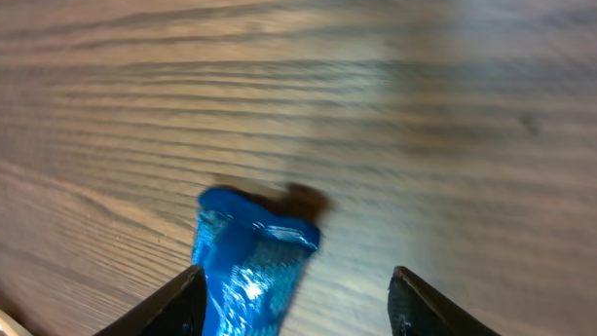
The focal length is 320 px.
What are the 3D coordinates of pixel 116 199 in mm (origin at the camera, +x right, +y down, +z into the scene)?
(-107, 18, 184)

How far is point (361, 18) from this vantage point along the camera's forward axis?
11.4 cm

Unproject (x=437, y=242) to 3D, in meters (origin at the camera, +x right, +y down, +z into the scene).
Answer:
(0.059, 0.031, 0.134)

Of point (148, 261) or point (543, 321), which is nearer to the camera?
point (543, 321)

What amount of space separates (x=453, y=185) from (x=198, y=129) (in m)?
0.115

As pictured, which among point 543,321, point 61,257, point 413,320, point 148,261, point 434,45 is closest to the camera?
point 413,320

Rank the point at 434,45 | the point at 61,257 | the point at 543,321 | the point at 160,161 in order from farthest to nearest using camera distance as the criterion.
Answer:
the point at 61,257
the point at 160,161
the point at 543,321
the point at 434,45

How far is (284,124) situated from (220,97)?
0.105 feet

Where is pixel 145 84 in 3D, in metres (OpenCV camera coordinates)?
(-0.074, -0.041, 0.151)

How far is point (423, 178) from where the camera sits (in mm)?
127

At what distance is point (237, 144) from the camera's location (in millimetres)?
147

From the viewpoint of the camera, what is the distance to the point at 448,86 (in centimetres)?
11.3

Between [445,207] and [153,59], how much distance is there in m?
0.145

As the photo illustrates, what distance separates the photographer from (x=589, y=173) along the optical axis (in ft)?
0.358

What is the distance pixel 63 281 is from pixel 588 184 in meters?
0.309

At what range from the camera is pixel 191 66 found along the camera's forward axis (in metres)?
0.141

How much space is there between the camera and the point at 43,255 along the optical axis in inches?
8.93

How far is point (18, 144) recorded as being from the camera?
0.194m

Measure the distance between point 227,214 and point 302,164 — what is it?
42mm

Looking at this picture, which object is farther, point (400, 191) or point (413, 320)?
point (400, 191)

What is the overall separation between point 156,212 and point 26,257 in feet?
0.469

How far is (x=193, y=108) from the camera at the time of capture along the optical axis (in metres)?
0.148

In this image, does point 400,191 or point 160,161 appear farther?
point 160,161
